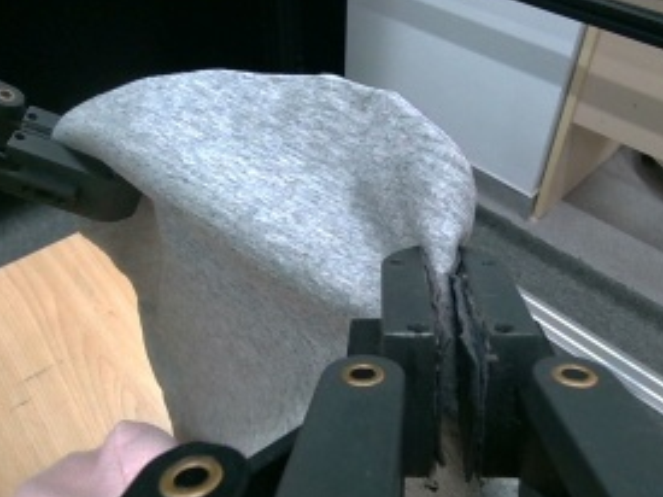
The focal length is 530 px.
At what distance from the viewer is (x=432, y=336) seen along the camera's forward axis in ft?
0.250

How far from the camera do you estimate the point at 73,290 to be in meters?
0.529

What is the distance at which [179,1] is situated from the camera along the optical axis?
1338mm

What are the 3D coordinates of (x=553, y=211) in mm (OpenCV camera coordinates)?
(662, -112, 1498)

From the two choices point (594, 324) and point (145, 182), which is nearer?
point (145, 182)

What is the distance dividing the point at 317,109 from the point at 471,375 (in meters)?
0.097

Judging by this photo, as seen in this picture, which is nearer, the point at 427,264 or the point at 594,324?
the point at 427,264

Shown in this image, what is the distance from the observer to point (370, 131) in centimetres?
14.3

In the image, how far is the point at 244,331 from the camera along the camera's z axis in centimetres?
17.6

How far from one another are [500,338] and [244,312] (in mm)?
110

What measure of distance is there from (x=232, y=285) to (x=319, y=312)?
0.052 m

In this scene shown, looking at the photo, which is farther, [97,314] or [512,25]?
[512,25]

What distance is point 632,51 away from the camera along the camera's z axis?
108.4cm

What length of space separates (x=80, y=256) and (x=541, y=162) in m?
1.170

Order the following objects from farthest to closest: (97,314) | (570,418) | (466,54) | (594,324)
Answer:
(466,54)
(594,324)
(97,314)
(570,418)

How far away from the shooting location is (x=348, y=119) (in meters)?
0.149

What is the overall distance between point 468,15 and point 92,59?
0.917m

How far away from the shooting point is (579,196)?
1544 millimetres

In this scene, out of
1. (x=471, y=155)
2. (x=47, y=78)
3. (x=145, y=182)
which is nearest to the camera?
(x=145, y=182)

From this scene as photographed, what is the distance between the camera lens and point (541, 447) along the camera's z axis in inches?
2.60

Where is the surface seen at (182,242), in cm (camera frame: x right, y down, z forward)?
(-4.9, -0.2, 18.3)

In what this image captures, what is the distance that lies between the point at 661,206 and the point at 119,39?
1564 mm

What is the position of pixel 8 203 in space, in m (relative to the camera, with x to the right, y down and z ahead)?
(-0.871, -0.121, 1.535)
